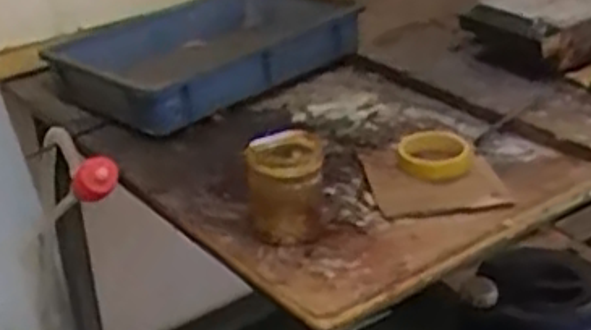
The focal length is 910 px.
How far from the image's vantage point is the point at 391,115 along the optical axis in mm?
1301

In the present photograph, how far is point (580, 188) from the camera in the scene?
3.643 feet

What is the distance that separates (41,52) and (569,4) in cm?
79.9

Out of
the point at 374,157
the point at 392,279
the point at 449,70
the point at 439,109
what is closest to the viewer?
the point at 392,279

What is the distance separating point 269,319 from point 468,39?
68.3cm

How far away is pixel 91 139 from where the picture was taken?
1259mm

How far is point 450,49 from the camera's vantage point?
148.2 cm

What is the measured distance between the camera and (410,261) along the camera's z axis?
97.9 cm

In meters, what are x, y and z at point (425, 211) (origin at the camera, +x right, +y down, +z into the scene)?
(0.152, 0.054, 1.070)

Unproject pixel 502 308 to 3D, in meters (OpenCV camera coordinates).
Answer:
(0.402, 0.278, 1.760)

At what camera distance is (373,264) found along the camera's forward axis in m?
0.974

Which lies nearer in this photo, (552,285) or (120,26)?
(120,26)

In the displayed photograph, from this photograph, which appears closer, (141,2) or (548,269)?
(141,2)

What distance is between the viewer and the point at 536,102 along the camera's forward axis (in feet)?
4.280

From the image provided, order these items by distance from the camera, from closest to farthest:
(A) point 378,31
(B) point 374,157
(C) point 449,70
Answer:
(B) point 374,157
(C) point 449,70
(A) point 378,31

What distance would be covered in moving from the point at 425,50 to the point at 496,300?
20.80 inches

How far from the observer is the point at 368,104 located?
1344 mm

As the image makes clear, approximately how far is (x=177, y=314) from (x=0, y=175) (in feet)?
1.666

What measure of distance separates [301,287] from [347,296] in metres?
0.048

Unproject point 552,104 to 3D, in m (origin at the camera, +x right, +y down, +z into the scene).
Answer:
(0.365, -0.086, 1.296)

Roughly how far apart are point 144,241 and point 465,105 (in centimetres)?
86.1

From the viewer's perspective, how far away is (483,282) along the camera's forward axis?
5.578 feet

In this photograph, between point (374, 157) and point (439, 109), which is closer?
point (374, 157)
